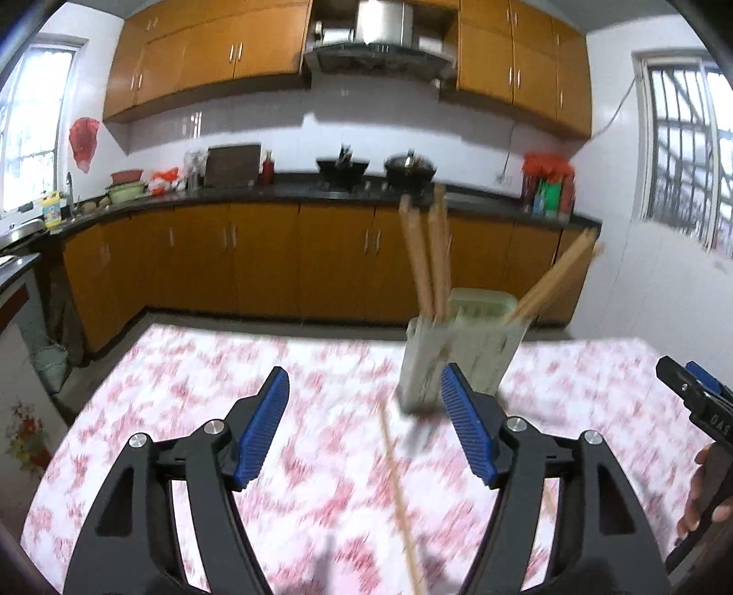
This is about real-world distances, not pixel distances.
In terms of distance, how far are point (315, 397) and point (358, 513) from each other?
168 millimetres

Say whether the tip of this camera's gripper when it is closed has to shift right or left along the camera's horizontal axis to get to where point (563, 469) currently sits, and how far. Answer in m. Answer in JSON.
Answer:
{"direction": "right", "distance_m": 0.060}

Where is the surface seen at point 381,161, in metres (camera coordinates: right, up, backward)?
(0.107, 0.920, -1.764)

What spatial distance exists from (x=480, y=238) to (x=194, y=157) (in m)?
1.961

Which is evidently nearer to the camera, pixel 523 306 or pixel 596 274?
pixel 523 306

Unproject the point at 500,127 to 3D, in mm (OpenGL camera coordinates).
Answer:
(1000, 1262, -1655)

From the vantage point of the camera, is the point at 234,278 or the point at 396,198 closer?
the point at 396,198

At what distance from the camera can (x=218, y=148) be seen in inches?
62.87

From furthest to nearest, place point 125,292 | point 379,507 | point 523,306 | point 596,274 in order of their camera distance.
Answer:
point 596,274, point 125,292, point 523,306, point 379,507

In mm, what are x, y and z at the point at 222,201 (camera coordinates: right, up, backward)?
(-751, 505, -1288)

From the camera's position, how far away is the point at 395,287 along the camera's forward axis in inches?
61.12

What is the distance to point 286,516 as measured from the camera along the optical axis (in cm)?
19.6

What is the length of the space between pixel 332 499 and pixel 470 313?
10.32 inches

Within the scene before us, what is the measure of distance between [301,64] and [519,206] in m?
1.797

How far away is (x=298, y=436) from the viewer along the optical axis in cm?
28.7

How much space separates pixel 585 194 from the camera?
1526 millimetres

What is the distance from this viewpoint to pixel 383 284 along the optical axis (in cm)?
154.3

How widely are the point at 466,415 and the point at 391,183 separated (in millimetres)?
1663

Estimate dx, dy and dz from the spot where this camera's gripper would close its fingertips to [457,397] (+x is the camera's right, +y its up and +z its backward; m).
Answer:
(0.034, -0.002, 0.036)

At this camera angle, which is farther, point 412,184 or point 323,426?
point 412,184

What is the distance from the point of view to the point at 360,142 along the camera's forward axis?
1702mm

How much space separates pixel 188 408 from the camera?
291mm

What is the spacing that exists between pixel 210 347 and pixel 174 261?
4.505 ft

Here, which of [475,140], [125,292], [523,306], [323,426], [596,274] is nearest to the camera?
[523,306]

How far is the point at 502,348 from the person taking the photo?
29.1 centimetres

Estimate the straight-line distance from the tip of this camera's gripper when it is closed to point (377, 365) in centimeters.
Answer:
29.5

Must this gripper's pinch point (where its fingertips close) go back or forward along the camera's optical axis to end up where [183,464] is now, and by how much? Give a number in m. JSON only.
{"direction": "back", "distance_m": 0.073}
